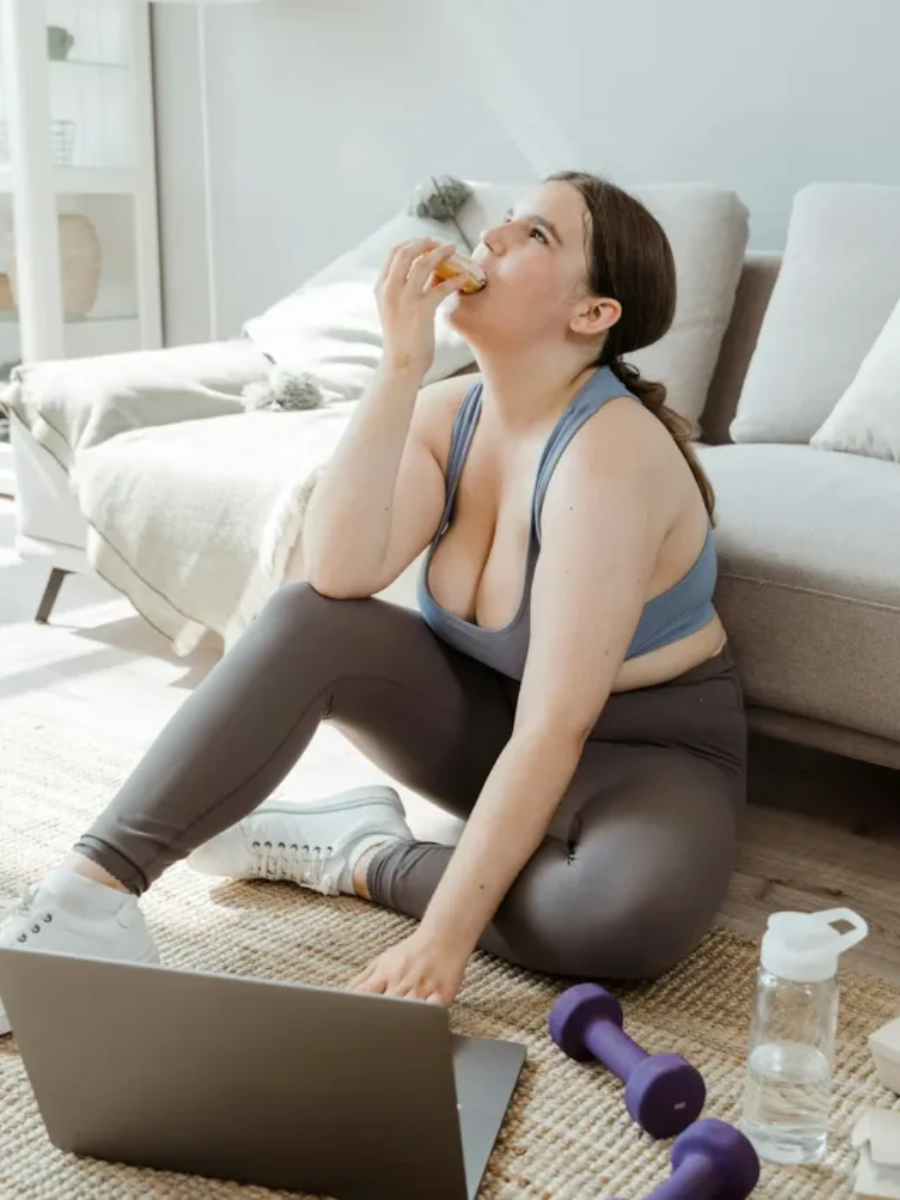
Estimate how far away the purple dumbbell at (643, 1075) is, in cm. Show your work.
Edges: (561, 995), (693, 1122)
True size ~ 15.7 cm
Size in pixels = sqrt((693 - 561)**2 + (1122 - 995)**2) = 183 px
Focal length ~ 1490 px
Distance from the camera = focal length * true size / size in pixels = 1490 * 15.7 / 183 = 127.8 cm
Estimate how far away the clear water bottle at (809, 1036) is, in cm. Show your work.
Edges: (821, 911), (773, 1163)
True size ~ 21.1 cm
Size in pixels = sqrt((821 - 773)**2 + (1163 - 911)**2) = 257 px
Distance from the camera = focal length * true size / size in pixels = 1490 * 21.1 / 257 = 122.3 cm
